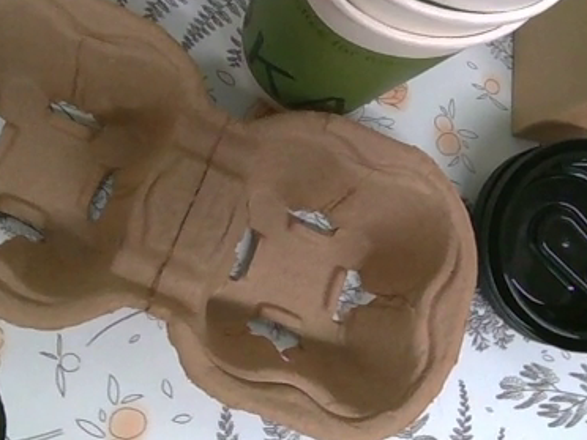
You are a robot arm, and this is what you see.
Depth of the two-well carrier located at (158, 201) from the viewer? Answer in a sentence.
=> The two-well carrier located at (158, 201) appears at a camera distance of 197 mm.
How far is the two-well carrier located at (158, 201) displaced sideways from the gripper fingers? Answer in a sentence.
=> Lining my fingers up with the two-well carrier located at (158, 201) takes a sideways move of 44 mm to the left.
